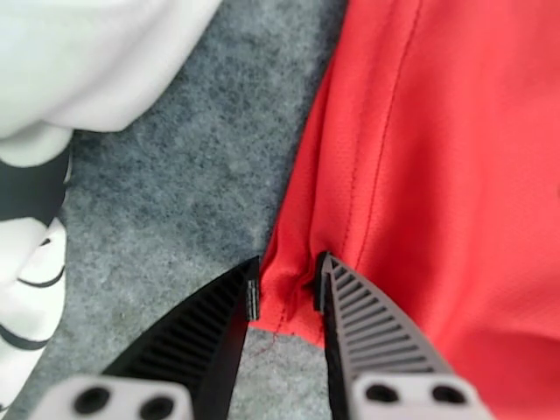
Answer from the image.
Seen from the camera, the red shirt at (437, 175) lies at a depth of 0.13 m.
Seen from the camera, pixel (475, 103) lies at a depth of 0.12 m.
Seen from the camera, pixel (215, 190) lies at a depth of 0.15 m.
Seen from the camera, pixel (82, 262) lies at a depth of 0.16 m.
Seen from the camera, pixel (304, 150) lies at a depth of 0.14 m.
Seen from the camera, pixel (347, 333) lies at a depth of 0.09 m.
